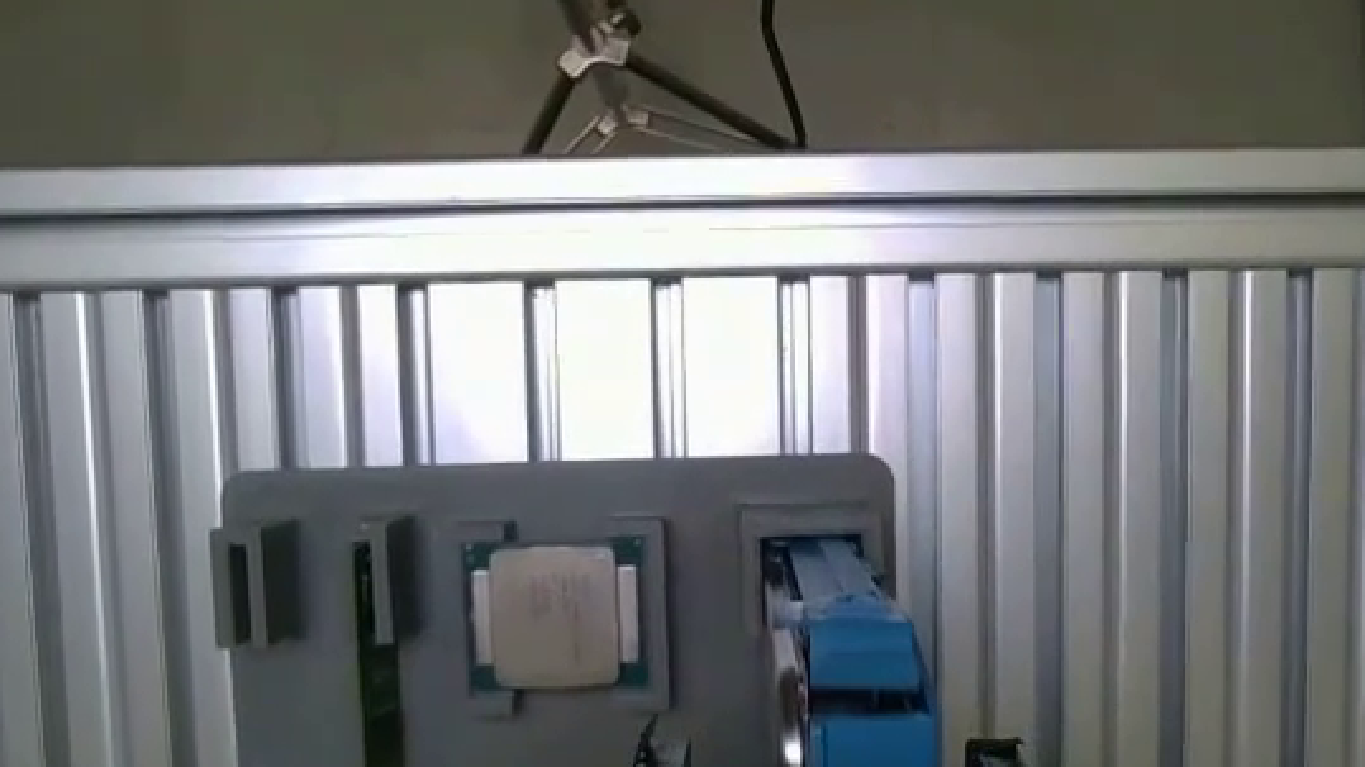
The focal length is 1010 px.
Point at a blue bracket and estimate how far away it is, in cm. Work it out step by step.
Position in the image: (877, 745)
Edge pixels: (812, 714), (933, 703)
Apparent span = sqrt((933 - 812)^2 + (714 - 703)^2) = 121 px
Real span ≈ 2.1 cm
Distance from the camera = focal length * real span / apparent span = 1010 * 2.1 / 121 = 17.5 cm
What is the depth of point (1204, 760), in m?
0.324
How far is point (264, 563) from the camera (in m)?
0.288
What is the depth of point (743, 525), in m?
0.306
